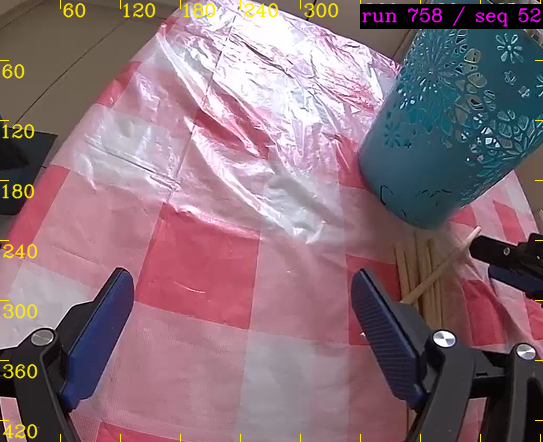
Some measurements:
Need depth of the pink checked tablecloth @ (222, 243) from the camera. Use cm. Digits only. 16.4
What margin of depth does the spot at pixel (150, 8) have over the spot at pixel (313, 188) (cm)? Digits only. 78.9
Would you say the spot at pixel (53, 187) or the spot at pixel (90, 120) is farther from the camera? spot at pixel (90, 120)
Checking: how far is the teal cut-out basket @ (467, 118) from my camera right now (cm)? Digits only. 15.6
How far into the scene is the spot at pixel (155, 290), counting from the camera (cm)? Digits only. 13.7
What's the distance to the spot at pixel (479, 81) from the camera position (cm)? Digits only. 13.8
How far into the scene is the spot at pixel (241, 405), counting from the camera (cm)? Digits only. 12.3
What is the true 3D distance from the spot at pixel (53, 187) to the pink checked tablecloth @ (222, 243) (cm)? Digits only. 9.5
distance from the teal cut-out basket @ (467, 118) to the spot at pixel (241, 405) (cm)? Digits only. 19.0
